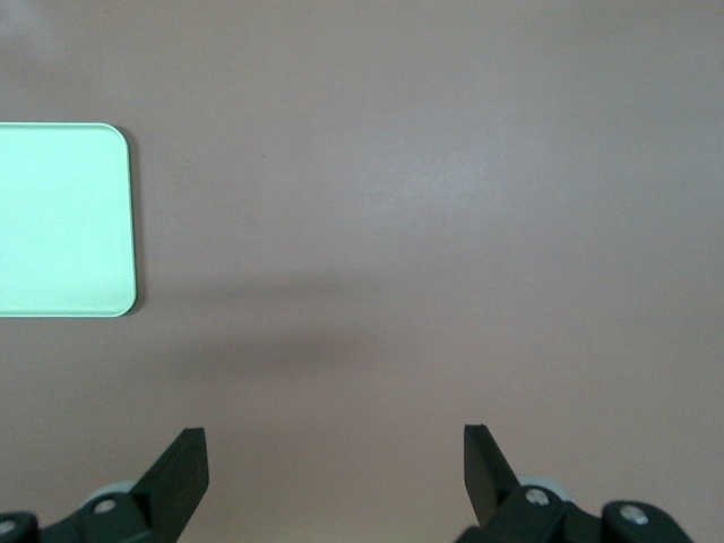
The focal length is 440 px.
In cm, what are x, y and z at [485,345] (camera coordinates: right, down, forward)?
(17.4, 10.4, 62.9)

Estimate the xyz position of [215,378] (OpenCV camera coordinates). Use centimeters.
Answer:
(-21.7, 15.3, 63.5)

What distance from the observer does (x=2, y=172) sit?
1.958 feet

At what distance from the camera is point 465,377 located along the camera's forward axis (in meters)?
0.634

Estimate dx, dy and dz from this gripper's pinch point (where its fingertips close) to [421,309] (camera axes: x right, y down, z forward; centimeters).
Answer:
(9.1, -0.9, 45.9)

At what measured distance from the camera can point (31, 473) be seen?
65.2 cm

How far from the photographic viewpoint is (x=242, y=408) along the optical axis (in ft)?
2.101

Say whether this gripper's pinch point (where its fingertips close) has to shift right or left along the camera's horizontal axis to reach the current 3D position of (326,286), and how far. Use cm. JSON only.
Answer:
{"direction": "left", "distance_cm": 4.3}

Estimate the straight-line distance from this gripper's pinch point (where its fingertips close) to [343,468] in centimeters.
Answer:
54.0

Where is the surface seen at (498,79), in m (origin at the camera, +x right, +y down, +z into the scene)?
(0.180, -0.261, 0.585)

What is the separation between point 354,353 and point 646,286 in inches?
16.81

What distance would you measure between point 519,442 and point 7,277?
776mm

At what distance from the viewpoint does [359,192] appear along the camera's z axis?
1.980 feet

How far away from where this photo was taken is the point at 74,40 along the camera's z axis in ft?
1.901

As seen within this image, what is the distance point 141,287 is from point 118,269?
40 mm

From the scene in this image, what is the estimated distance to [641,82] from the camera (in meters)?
0.585

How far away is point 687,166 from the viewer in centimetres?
59.8

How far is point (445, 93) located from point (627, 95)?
247 millimetres

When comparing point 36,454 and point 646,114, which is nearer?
point 646,114

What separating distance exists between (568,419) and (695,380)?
192 mm

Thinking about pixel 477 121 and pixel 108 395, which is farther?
pixel 108 395

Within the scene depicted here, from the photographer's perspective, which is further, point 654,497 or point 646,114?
point 654,497

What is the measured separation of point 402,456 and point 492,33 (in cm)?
60.7

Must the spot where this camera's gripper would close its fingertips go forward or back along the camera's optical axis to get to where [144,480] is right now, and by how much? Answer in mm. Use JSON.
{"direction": "back", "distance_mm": 49}

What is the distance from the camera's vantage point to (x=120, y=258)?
2.004 feet
